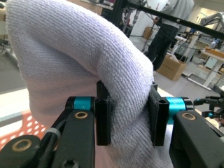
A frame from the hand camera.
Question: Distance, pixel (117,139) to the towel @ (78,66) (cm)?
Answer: roughly 5.1cm

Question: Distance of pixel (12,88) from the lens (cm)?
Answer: roughly 141.5cm

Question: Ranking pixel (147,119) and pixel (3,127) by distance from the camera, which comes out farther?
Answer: pixel (3,127)

